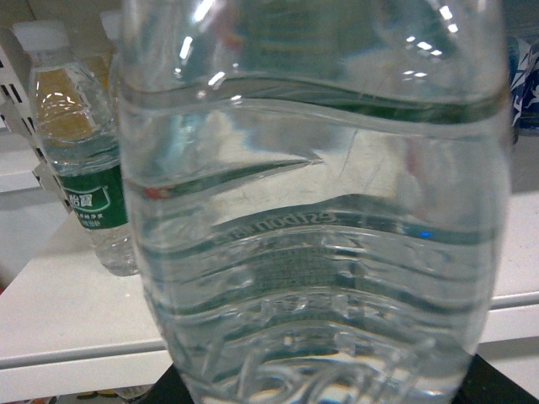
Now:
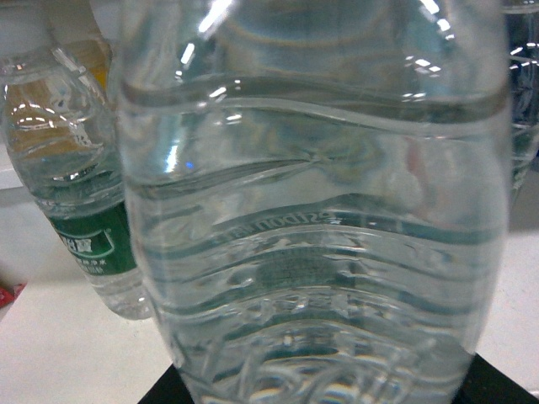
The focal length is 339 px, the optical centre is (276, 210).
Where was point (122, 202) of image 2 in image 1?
[116, 165]
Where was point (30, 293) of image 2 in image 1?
[37, 263]
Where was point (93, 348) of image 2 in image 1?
[89, 297]
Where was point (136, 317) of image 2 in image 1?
[126, 274]
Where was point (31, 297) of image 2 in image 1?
[38, 265]
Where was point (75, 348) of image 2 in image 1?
[74, 297]
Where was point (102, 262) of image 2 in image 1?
[99, 215]
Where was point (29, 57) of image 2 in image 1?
[53, 53]
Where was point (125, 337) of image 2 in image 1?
[116, 288]
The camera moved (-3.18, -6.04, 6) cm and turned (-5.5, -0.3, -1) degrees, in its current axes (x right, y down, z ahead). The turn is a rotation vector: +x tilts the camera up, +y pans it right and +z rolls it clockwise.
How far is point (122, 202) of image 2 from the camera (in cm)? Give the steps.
Same point in image 1: (116, 165)
Lens distortion: small
Without the rotation = (116, 165) rotated by (5.5, 0.3, 1) degrees = (116, 129)
Shift in y = 129 − 202 = -73 px
Pixels from centre = 129 − 210 = -81 px
Depth = (focal length × move down − pixels from centre × move ahead) / shift = (339 × (-6.04) − (-81) × 6) / (-73) = (-2047.56 − (-486)) / (-73) = -1561.56 / (-73) = 21.4 cm
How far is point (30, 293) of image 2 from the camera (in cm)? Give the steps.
Same point in image 1: (37, 263)
Lens distortion: small
Without the rotation = (37, 263) rotated by (5.5, 0.3, 1) degrees = (41, 226)
Shift in y = 226 − 293 = -67 px
Pixels from centre = 226 − 210 = 16 px
Depth = (focal length × move down − pixels from centre × move ahead) / shift = (339 × (-6.04) − 16 × 6) / (-67) = (-2047.56 − 96) / (-67) = -2143.56 / (-67) = 32.0 cm
